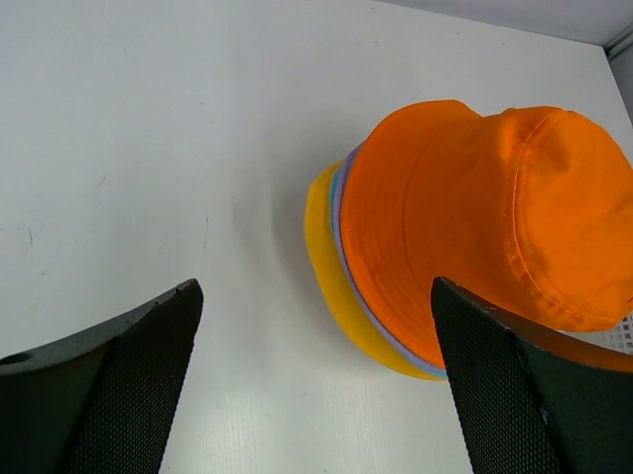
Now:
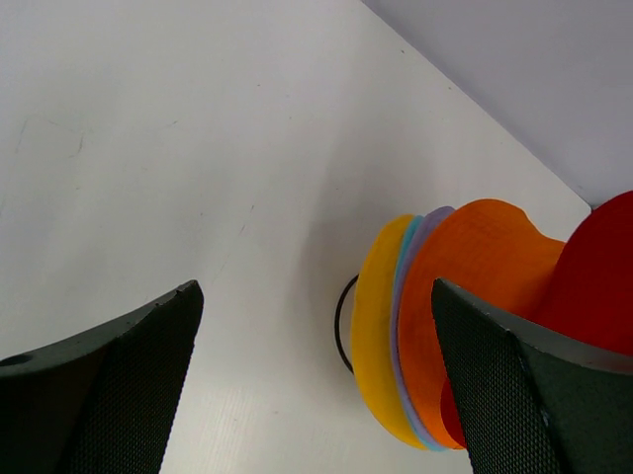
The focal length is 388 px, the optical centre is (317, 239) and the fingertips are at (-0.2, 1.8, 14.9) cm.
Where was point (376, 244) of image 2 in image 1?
[309, 203]
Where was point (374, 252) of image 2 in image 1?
[310, 211]
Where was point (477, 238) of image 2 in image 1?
[406, 155]
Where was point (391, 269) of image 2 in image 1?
[328, 223]
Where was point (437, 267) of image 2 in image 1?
[376, 204]
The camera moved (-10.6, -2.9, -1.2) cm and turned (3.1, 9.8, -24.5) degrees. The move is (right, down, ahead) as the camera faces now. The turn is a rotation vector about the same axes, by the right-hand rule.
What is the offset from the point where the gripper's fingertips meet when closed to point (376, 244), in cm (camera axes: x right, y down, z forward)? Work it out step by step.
In image 1: (309, 203)
Lens distortion: small
With the camera's turn undone = (309, 203) rotated by (-3.1, -9.8, 24.5) degrees = (255, 209)
Disparity in x = 255 - 376 = -121 px
Pixels from centre = 255 - 317 = -62 px
Depth = (focal length · move right - pixels from centre · move ahead) / disparity = (388 · (-10.6) - (-62) · (-1.2)) / (-121) = (-4112.8 - 74.4) / (-121) = -4187.2 / (-121) = 34.6 cm
Right of the camera = (x - centre x) · depth / focal length = (376 - 317) · 34.6 / 388 = 5.3 cm
Down from the camera = (y - centre y) · depth / focal length = (244 - 239) · 34.6 / 388 = 0.4 cm
From the fingertips = (right, down, depth) - fingertips = (5.3, 0.4, 34.6) - (-0.2, 1.8, 14.9) = (5.5, -1.4, 19.7) cm
If I closed now, would that point be between the fingertips? no
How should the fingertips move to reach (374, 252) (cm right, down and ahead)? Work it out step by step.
In image 1: (310, 211)
Lens distortion: small
With the camera's turn undone = (310, 211) rotated by (-3.1, -9.8, 24.5) degrees = (253, 217)
Disparity in x = 253 - 374 = -121 px
Pixels from centre = 253 - 317 = -64 px
Depth = (focal length · move right - pixels from centre · move ahead) / disparity = (388 · (-10.6) - (-64) · (-1.2)) / (-121) = (-4112.8 - 76.8) / (-121) = -4189.6 / (-121) = 34.6 cm
Right of the camera = (x - centre x) · depth / focal length = (374 - 317) · 34.6 / 388 = 5.1 cm
Down from the camera = (y - centre y) · depth / focal length = (252 - 239) · 34.6 / 388 = 1.2 cm
From the fingertips = (right, down, depth) - fingertips = (5.1, 1.2, 34.6) - (-0.2, 1.8, 14.9) = (5.3, -0.6, 19.7) cm
If I closed now, would that point be between the fingertips? no
